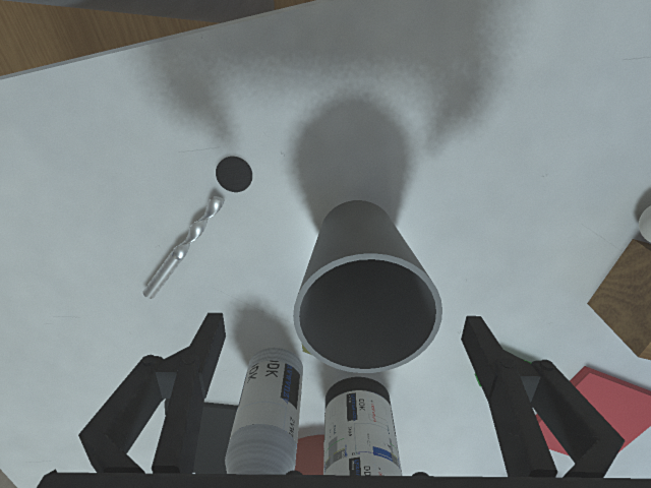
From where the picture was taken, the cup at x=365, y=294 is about 0.260 m away.
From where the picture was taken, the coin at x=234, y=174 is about 0.259 m away.
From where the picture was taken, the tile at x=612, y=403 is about 0.341 m away.
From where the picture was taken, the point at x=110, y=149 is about 0.255 m away.
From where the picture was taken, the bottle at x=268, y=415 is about 0.270 m away.
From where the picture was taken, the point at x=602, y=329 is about 0.316 m away.
